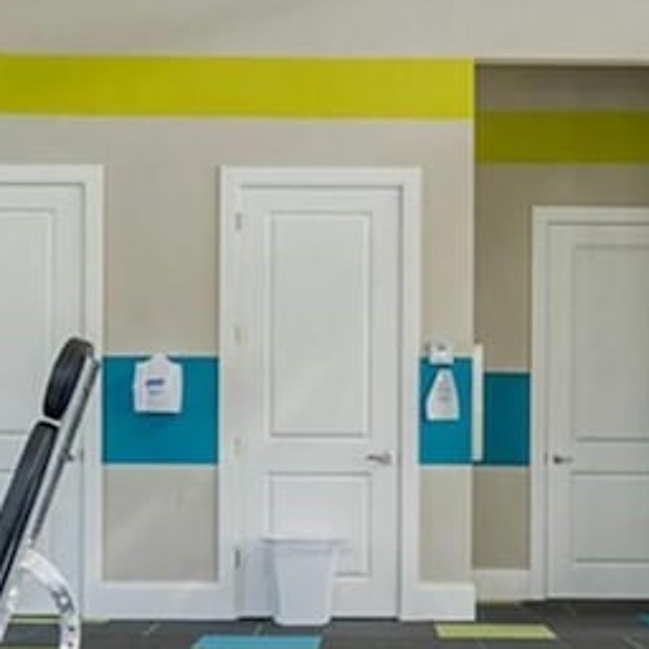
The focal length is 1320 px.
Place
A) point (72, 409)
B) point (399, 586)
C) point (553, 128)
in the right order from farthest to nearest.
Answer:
point (553, 128), point (399, 586), point (72, 409)

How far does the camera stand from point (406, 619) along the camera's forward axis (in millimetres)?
7183

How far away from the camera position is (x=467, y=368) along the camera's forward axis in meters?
7.34

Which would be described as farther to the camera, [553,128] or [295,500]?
[553,128]

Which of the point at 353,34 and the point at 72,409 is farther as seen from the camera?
the point at 353,34

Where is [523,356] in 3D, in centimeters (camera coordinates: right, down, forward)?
(128, 21, 847)

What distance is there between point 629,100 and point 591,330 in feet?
4.91

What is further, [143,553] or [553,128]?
[553,128]

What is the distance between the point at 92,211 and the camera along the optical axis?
7.45 m

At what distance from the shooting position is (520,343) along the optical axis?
849cm

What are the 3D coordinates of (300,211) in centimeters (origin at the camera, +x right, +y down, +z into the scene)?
(-13, -61, 743)

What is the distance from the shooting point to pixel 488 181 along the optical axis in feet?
28.3

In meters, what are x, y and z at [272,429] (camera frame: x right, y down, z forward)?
(-0.29, 0.59, 7.35)

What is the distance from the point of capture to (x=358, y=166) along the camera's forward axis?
24.4ft

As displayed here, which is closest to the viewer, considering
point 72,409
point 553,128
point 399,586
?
point 72,409

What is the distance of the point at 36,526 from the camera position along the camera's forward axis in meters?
3.45

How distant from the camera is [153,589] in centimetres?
725

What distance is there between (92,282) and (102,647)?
6.91ft

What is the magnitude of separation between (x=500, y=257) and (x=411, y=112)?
1485mm

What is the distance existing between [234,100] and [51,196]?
1.14m

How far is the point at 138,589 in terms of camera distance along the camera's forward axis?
7253 mm

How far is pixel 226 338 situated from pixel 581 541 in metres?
2.73

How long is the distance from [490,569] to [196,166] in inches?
124
